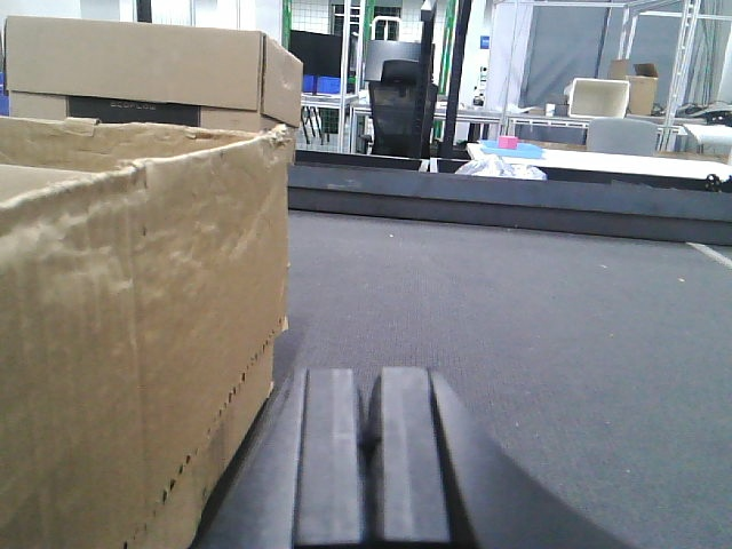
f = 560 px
line length the surface at column 528, row 268 to the surface at column 601, row 467 (inches) = 16.3
depth of the surface at column 654, row 284 (inches) = 28.9
the surface at column 601, row 467 observed depth (inches) = 14.7
the surface at column 528, row 268 distance from lens (inches) = 30.1
the surface at column 411, row 263 → the surface at column 439, row 255 length (inches) = 2.3
